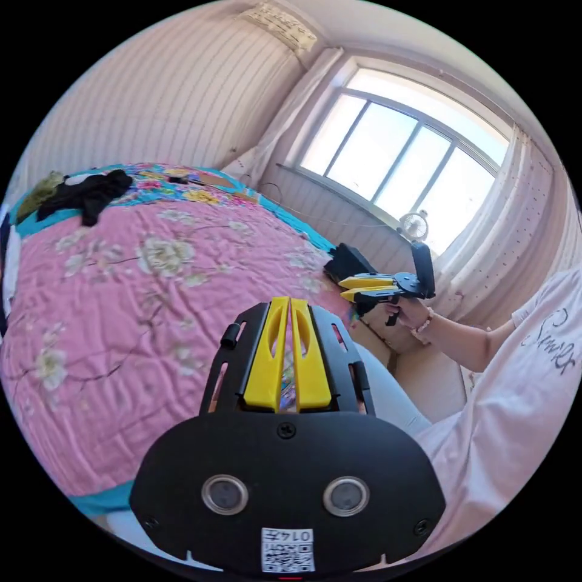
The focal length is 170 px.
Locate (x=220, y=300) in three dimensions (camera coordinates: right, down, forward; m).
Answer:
(-0.166, 0.008, 0.368)

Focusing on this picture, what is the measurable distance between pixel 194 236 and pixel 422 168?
1.946 metres

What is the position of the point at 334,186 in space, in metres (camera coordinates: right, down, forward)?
(0.427, -1.135, 1.507)

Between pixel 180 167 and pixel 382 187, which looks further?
pixel 382 187

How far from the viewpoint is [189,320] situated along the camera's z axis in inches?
11.70

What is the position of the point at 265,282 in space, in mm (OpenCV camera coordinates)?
(-80, -43, 492)

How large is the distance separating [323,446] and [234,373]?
47 mm

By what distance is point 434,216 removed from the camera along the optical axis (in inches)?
44.97

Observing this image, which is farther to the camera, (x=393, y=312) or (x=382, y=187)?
(x=382, y=187)

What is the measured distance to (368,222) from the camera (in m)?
1.397

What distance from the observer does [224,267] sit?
1.479 ft

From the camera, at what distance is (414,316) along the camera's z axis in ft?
1.032

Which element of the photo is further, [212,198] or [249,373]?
[212,198]

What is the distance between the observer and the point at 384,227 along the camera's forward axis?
1341mm

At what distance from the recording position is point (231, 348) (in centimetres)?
8.1

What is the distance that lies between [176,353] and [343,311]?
509mm

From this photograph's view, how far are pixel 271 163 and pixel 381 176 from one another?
1.197 m

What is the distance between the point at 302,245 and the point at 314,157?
1414mm

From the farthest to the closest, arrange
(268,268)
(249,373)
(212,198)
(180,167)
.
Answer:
1. (180,167)
2. (212,198)
3. (268,268)
4. (249,373)

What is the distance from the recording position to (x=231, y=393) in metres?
0.061

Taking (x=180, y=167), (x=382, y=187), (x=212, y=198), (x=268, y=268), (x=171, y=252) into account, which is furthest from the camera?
(x=382, y=187)

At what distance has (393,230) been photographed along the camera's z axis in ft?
4.285

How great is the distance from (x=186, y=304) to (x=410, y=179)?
6.379ft
